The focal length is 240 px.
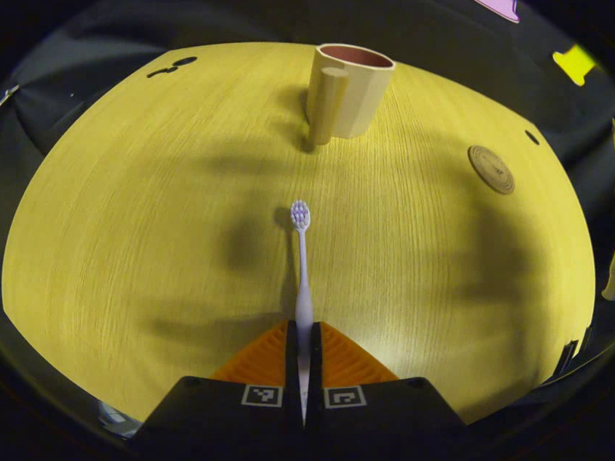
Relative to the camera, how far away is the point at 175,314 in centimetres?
13.0

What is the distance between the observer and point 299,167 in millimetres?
191

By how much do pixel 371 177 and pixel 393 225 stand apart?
54mm

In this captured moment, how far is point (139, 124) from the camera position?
0.198 metres

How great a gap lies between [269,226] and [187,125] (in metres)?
0.162

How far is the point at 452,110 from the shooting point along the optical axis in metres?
0.291

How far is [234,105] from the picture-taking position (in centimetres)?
22.0

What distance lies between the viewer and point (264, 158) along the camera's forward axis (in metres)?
0.191

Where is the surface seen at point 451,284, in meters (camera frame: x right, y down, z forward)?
(0.120, 0.052, 0.163)

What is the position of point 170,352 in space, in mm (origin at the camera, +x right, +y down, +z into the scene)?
(-92, 94, 118)

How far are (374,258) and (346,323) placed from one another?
57 mm

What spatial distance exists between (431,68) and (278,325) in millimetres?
631

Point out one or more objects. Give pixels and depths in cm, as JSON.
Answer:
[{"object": "toothbrush", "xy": [302, 277], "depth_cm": 14.5}, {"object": "round brown coaster", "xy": [491, 169], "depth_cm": 23.4}, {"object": "beige cup", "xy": [351, 95], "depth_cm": 14.8}]

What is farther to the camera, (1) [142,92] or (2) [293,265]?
(1) [142,92]

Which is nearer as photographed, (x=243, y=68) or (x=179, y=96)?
(x=179, y=96)

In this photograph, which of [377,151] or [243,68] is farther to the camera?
[243,68]

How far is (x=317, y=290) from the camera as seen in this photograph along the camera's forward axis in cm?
15.1

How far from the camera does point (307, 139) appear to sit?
20.7 cm
